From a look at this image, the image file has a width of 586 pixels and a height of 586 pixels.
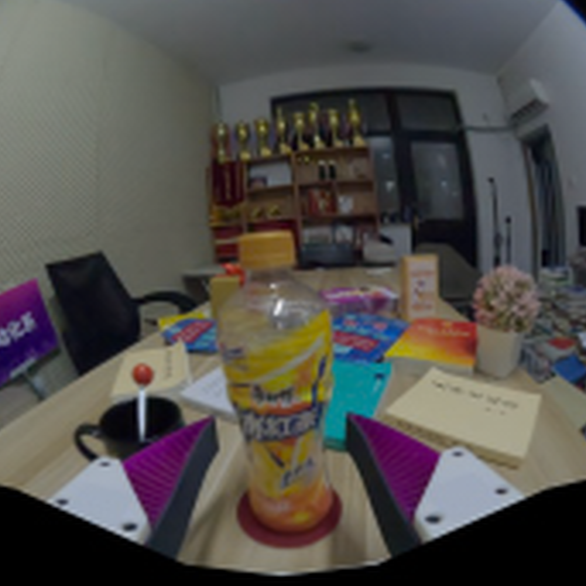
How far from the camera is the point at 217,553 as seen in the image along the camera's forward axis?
0.16 meters

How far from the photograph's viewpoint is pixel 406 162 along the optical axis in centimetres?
303.8

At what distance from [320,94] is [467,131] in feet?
6.03

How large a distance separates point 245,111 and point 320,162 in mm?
1232

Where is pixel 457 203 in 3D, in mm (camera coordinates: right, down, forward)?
(1937, -1058, 3033)

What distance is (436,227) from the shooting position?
124.38 inches

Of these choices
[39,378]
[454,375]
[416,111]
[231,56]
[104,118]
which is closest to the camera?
[454,375]

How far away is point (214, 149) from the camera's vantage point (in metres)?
3.13

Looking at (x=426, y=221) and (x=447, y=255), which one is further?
(x=426, y=221)

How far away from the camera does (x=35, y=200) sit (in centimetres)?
112.8

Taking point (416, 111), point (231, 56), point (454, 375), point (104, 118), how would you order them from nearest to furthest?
1. point (454, 375)
2. point (104, 118)
3. point (231, 56)
4. point (416, 111)

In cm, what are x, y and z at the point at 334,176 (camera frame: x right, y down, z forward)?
(43.0, -120.4, 292.1)

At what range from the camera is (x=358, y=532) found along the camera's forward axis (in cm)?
17.5

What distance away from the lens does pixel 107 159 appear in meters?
1.66

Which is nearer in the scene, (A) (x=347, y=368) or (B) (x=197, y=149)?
(A) (x=347, y=368)

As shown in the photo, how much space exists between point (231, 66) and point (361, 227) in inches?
94.28

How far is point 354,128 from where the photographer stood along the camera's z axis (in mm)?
2845

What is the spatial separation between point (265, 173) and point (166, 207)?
1198 millimetres

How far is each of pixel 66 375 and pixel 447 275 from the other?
3.04m

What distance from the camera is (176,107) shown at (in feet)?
7.73

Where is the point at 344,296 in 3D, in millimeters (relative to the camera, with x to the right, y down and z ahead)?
(132, 8, 763)

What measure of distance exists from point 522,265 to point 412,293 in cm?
357.7
